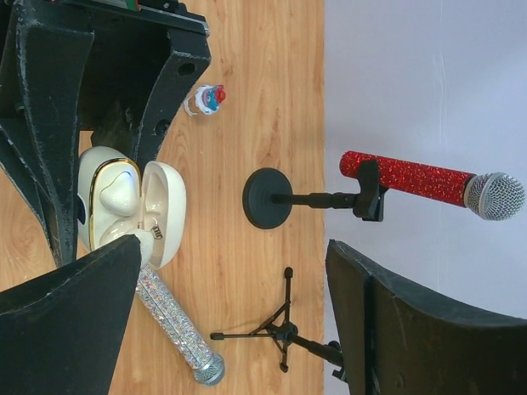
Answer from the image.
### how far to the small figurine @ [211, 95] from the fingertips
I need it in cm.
About 39.9 centimeters

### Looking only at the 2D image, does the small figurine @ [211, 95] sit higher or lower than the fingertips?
Higher

